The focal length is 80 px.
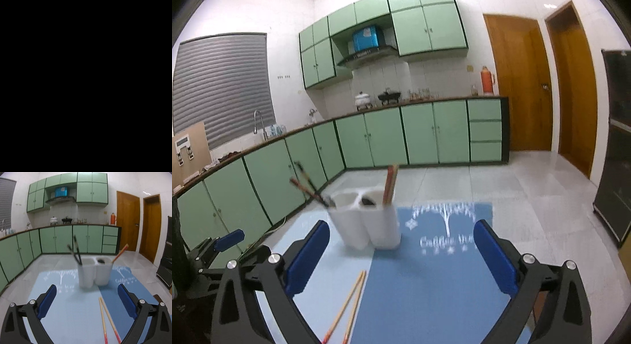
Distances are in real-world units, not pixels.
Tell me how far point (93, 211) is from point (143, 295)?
2.386 meters

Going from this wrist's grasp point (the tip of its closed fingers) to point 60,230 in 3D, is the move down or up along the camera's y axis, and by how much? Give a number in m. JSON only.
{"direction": "up", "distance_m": 0.706}

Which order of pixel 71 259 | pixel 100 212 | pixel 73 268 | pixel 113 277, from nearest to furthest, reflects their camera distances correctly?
1. pixel 113 277
2. pixel 73 268
3. pixel 71 259
4. pixel 100 212

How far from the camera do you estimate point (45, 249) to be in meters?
2.036

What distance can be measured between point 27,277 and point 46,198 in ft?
7.013

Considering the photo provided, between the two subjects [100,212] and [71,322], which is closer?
[71,322]

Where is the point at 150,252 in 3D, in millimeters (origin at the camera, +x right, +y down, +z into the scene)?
(2013, -202, 1951)

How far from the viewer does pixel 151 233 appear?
184.2 cm

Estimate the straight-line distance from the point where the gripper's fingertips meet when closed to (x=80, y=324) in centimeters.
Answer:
17.8

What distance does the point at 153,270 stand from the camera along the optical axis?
4.544 feet

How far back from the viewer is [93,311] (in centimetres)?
23.7

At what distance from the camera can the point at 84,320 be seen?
8.04 inches

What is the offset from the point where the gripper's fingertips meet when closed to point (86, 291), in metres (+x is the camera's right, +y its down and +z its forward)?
(0.001, 0.105, 0.200)

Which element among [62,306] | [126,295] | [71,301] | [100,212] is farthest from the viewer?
[100,212]

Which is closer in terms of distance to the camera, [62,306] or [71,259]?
[62,306]

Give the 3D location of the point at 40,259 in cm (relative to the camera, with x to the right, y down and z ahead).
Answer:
(-112.3, 3.9, 176.9)

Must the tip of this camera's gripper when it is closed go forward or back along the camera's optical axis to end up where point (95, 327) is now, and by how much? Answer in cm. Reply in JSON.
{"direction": "forward", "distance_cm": 5.2}

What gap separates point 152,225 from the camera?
5.759ft

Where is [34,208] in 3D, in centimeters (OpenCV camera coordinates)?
(-144.5, -142.7, 163.0)

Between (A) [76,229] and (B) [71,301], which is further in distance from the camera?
(A) [76,229]

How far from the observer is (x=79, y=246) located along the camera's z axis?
199.5 centimetres

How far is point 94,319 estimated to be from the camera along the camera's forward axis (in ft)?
0.677

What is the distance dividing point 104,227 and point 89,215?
0.721 metres

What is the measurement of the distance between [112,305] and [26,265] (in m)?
1.729

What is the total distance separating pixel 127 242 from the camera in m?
2.438

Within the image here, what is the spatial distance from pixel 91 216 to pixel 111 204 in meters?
0.744

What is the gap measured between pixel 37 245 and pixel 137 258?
9.100ft
